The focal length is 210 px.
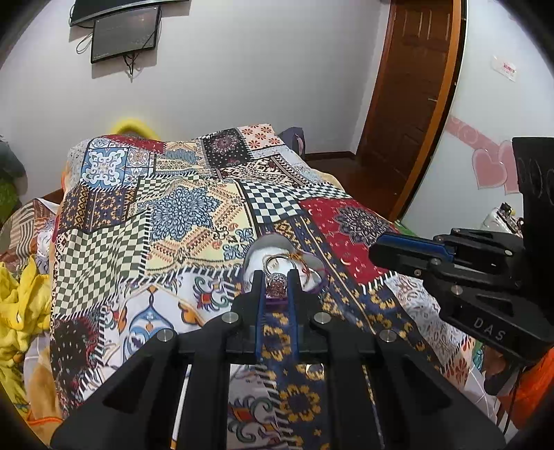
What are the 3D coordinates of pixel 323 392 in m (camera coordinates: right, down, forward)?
(0.043, 0.161, 0.152)

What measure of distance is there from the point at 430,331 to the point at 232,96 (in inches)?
58.13

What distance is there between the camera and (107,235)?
31.3cm

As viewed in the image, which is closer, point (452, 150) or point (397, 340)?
point (397, 340)

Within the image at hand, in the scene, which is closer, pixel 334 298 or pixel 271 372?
pixel 271 372

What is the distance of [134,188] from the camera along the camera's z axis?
41.7cm

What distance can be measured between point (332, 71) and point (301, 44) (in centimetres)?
39.2

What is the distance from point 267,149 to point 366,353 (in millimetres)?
686

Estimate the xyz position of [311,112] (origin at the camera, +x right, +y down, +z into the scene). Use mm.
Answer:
(282, -918, 1589)

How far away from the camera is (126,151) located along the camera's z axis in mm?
436

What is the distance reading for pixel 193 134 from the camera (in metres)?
1.237

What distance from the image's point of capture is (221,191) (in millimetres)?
365

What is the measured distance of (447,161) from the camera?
2.689 feet

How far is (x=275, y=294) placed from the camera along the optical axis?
0.444 feet

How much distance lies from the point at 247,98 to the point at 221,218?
1261mm

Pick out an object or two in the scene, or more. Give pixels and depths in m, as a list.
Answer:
- dark red stone (276, 285): 0.140 m
- brown door (412, 90): 1.214 m
- heart-shaped purple jewelry tin (258, 251): 0.266 m
- patchwork bedspread (180, 208): 0.322 m

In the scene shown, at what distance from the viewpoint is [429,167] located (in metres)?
0.942

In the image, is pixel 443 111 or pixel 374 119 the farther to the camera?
pixel 374 119
